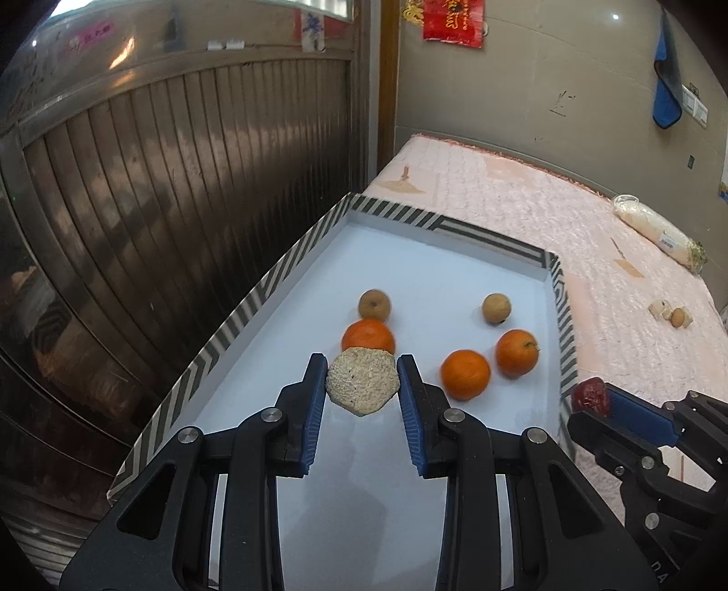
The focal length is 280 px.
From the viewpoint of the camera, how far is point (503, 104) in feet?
1.810

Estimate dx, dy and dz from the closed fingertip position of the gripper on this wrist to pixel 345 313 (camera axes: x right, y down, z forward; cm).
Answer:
(-1.1, -2.2, 8.0)

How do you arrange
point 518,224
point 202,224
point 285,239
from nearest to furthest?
point 202,224
point 518,224
point 285,239

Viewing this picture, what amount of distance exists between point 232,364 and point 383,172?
36.2 cm

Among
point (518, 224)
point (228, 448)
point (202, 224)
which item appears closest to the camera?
point (228, 448)

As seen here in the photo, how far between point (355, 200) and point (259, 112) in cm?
19.3

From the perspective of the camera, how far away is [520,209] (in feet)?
1.146

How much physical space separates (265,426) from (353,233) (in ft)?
0.759

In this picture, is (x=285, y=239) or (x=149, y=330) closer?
(x=149, y=330)

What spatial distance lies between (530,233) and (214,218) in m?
0.392

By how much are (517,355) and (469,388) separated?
0.132ft

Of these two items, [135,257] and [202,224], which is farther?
[202,224]

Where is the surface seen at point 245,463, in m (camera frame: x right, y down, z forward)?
(-0.028, 0.041, 0.056)

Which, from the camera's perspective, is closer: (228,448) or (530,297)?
(228,448)

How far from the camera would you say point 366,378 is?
0.107m

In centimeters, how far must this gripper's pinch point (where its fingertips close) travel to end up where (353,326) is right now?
4.4

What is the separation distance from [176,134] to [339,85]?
0.397m

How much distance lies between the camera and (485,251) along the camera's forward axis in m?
0.250

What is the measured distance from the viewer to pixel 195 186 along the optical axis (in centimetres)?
24.6

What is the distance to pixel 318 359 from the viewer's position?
11.2cm

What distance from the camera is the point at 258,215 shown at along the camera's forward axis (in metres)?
0.373

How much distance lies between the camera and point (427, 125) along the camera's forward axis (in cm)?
68.1

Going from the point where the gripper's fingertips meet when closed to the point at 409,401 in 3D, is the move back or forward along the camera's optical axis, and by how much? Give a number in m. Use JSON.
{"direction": "back", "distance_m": 0.042}

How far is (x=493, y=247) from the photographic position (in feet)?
0.799

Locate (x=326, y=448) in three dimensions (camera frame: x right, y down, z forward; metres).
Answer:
(-0.019, 0.086, 0.142)

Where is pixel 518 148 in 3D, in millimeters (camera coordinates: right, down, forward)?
(451, -420, 619)

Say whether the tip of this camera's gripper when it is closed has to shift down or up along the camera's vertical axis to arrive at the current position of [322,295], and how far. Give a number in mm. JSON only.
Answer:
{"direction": "up", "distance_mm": 36}
